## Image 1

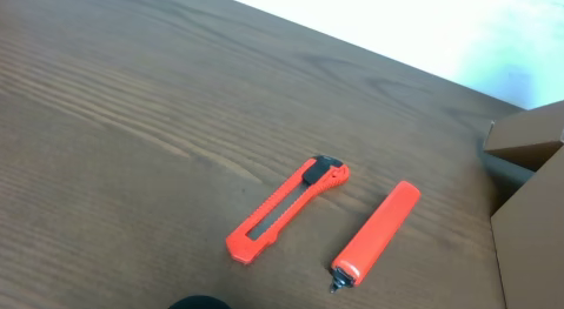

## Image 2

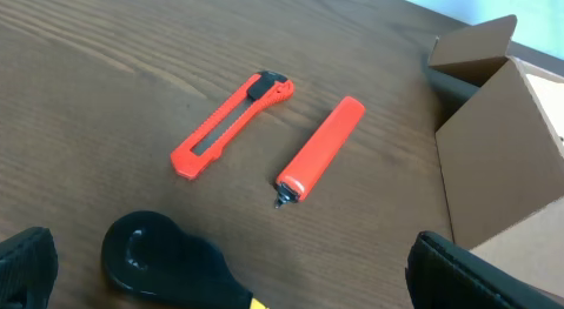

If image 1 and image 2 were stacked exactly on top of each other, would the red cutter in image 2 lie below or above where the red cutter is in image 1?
Above.
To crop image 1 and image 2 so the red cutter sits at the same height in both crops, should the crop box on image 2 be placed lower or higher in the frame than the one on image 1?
Higher.
